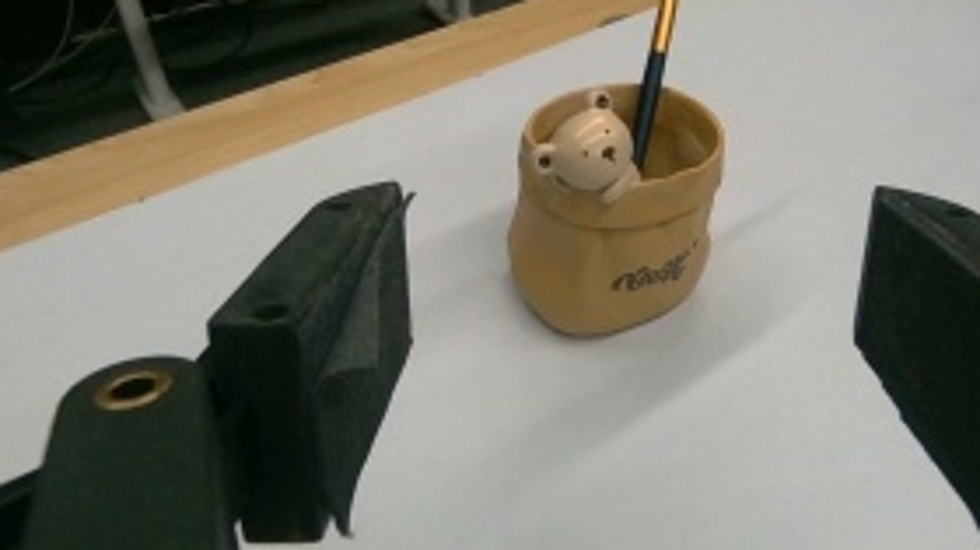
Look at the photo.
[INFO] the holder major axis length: 10.5 cm.
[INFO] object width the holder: 7.3 cm.
